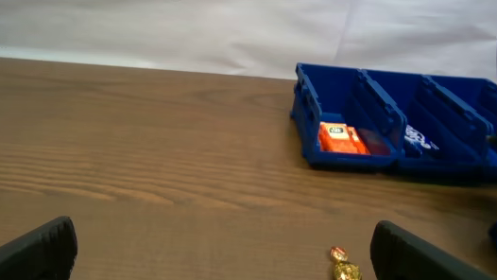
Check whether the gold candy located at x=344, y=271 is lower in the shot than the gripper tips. yes
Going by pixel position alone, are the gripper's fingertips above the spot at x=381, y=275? yes
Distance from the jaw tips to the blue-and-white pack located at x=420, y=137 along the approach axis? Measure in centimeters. 31.2
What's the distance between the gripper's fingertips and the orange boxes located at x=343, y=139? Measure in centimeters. 33.5
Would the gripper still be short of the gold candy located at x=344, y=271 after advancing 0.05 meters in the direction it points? yes
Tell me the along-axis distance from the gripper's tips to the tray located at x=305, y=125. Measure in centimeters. 29.7
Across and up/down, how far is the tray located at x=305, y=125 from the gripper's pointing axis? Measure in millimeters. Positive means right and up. (+97, -106)
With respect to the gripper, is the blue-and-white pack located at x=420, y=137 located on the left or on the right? right
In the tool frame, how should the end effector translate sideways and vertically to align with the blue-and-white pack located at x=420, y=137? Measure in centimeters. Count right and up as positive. (+25.9, -12.7)
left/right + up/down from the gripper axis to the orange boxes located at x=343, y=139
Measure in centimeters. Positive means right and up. (+14.3, -11.6)
